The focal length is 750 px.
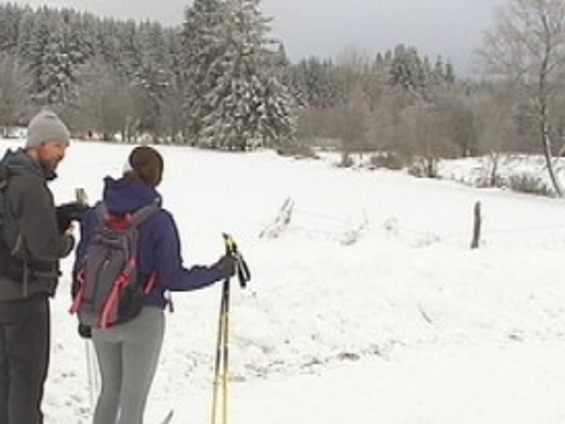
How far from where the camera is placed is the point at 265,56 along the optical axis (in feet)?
168

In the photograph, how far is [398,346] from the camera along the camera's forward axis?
9259 mm

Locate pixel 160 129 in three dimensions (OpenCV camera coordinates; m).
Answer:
(-10.54, -7.06, 64.39)

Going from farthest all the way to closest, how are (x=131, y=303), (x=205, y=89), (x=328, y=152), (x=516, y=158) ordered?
(x=328, y=152) → (x=205, y=89) → (x=516, y=158) → (x=131, y=303)

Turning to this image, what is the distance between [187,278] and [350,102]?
6251cm

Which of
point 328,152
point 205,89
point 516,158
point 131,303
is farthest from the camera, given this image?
point 328,152

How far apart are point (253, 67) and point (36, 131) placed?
46117 millimetres

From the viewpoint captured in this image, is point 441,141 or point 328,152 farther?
point 328,152

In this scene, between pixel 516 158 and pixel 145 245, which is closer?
pixel 145 245

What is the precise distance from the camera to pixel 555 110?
41971 mm

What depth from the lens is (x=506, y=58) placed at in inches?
1590

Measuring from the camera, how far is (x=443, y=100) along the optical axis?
53012 millimetres

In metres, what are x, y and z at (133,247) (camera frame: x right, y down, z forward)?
(-0.90, 0.21, 4.44)

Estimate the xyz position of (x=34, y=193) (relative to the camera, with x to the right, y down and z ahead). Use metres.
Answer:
(-1.56, -0.12, 4.64)

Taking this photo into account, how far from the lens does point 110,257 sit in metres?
4.41

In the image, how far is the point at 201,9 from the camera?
56899mm

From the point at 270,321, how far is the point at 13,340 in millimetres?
4458

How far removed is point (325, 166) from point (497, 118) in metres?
10.5

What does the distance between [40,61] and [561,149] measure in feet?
158

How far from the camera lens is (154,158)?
455cm

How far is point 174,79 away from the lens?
65800mm

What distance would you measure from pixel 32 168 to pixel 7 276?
0.72m

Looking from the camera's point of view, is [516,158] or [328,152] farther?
[328,152]
